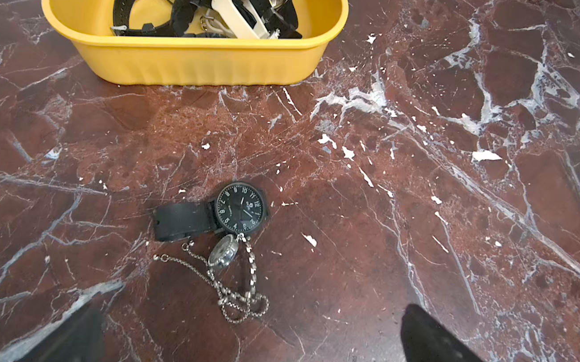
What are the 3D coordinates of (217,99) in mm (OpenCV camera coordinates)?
(-69, -73, 269)

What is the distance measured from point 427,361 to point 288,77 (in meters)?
0.23

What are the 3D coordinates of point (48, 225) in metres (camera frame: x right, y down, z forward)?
(-0.179, 0.031, 0.204)

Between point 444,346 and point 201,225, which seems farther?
point 201,225

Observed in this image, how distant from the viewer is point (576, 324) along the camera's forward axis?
0.26 metres

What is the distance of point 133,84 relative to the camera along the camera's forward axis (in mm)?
250

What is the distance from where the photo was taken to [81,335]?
80mm

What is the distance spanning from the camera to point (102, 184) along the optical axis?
0.22 metres

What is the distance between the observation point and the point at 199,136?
25.3cm

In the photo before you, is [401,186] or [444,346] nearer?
[444,346]

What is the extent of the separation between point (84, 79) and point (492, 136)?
0.39 meters

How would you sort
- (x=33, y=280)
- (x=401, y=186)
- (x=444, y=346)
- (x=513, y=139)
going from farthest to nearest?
(x=513, y=139) → (x=401, y=186) → (x=33, y=280) → (x=444, y=346)

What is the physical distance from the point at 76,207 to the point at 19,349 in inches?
3.47

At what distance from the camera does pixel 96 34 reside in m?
0.26

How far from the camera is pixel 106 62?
21.7 centimetres

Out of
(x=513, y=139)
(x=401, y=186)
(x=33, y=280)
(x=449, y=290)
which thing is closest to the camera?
(x=33, y=280)

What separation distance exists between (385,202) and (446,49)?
0.20 m

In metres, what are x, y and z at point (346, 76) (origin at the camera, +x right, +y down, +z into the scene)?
(0.057, -0.102, 0.309)

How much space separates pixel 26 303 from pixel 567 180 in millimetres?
456

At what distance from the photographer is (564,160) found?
0.32m

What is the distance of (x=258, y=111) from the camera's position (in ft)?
0.90

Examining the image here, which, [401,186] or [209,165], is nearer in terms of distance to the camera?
[209,165]

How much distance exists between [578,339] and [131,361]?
12.56 inches
